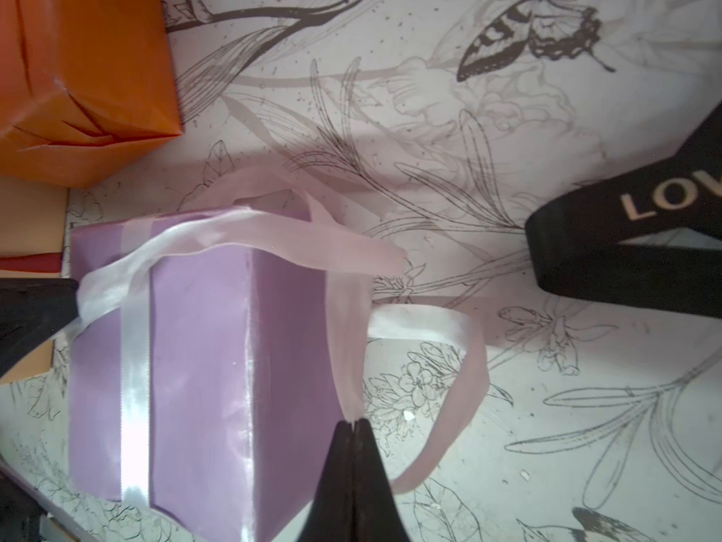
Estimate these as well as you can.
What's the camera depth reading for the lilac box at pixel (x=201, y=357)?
126 millimeters
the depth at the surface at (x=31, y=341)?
142 millimeters
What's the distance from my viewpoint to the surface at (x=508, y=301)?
155 millimeters
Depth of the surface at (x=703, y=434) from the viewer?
132 millimeters
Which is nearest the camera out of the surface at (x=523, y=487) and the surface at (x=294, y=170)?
the surface at (x=523, y=487)
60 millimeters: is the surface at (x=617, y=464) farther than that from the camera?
yes
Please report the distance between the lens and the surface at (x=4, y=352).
136 millimeters
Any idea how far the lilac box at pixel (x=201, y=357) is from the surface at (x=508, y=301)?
145 millimeters
